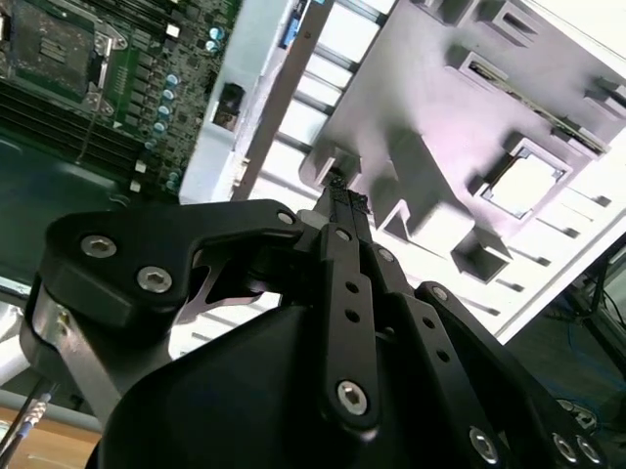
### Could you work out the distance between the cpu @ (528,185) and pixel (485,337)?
It comes to 0.280 m.

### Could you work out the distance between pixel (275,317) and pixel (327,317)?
It comes to 0.012 m.

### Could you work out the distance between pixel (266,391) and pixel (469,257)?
It comes to 0.370 m.

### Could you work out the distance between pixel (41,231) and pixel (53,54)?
It comes to 0.139 m.

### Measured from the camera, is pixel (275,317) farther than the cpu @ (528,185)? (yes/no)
no

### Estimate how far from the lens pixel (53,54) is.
Its depth is about 0.296 m.

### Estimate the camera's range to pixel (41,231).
That's 0.273 m.

